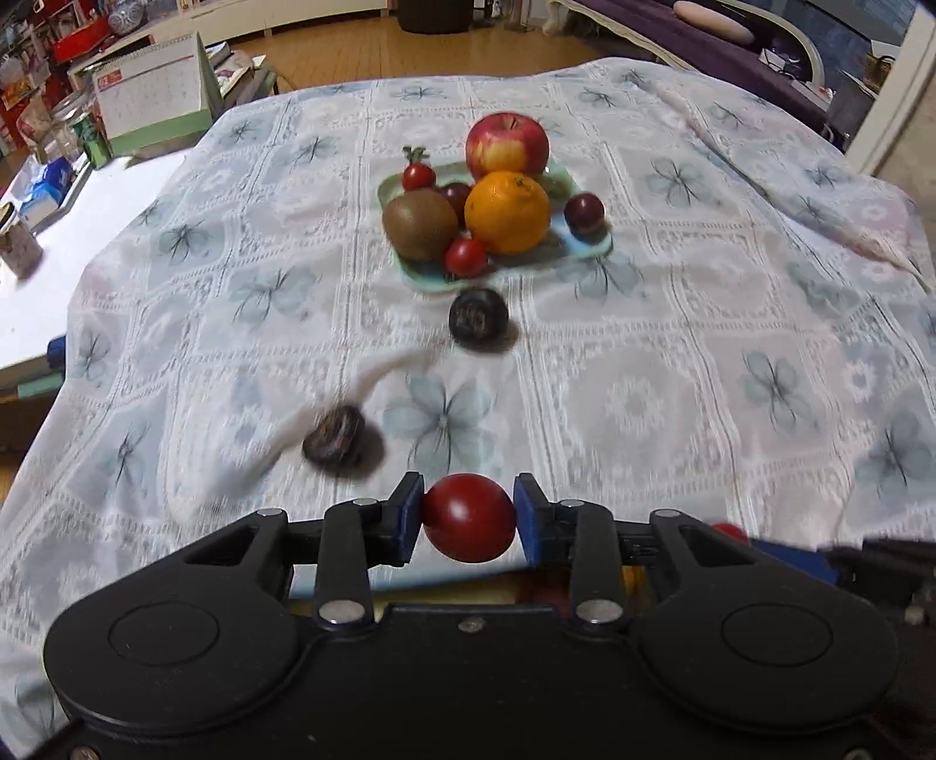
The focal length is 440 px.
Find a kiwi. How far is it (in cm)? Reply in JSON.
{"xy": [419, 224], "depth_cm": 31.8}
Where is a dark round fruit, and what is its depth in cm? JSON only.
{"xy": [477, 318], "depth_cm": 30.0}
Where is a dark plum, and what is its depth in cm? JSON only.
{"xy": [583, 213], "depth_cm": 35.3}
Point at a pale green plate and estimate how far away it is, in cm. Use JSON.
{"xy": [591, 249], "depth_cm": 36.4}
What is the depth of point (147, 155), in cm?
61.8
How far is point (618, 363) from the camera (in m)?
0.304
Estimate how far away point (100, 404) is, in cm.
30.9
